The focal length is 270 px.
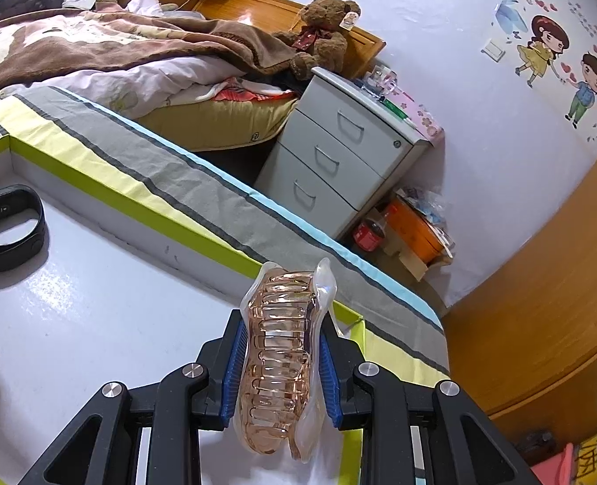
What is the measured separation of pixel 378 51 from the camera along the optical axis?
956mm

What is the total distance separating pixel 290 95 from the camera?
866mm

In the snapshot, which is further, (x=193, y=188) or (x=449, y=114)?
(x=449, y=114)

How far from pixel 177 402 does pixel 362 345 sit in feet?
0.361

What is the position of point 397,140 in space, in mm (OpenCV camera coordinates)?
(288, -290, 706)

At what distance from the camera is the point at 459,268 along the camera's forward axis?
1.131 meters

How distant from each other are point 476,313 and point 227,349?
1115 millimetres

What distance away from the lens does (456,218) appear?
1081mm

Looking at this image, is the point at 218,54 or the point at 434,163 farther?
the point at 434,163

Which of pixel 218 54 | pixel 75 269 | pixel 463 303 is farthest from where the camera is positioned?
pixel 463 303

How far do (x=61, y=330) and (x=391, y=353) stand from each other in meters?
0.219

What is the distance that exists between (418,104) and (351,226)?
2.149 feet

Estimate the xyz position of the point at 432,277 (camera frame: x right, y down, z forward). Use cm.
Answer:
(66.4, 16.8, 121.9)

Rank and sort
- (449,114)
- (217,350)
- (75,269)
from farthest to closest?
(449,114) → (75,269) → (217,350)

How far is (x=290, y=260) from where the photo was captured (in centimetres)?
20.5

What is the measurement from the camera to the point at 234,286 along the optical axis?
5.81 inches

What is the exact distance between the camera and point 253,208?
22.2 cm

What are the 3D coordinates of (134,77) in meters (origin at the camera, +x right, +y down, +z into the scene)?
(-0.320, -0.336, 0.397)

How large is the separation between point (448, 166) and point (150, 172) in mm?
1181

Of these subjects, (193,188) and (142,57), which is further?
(142,57)

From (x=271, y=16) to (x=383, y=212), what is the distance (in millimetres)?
1268

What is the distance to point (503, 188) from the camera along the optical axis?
36.19 inches

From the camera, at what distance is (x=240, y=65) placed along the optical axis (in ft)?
2.311
